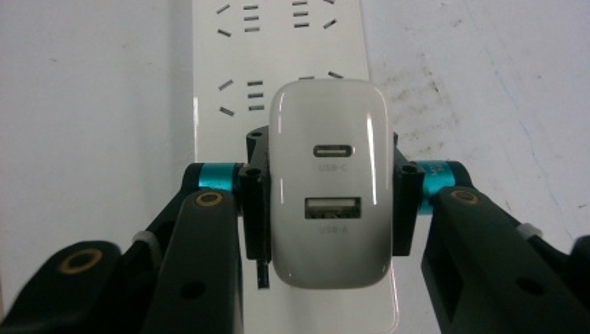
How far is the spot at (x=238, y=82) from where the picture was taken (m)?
roughly 0.15 metres

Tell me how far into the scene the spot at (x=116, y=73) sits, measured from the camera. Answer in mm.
roughly 182 millimetres

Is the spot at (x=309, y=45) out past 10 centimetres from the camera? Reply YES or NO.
YES

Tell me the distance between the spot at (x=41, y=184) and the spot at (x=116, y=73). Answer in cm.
roughly 8 centimetres

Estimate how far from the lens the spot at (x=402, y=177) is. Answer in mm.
roughly 88 millimetres

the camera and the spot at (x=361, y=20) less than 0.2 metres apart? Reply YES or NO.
YES

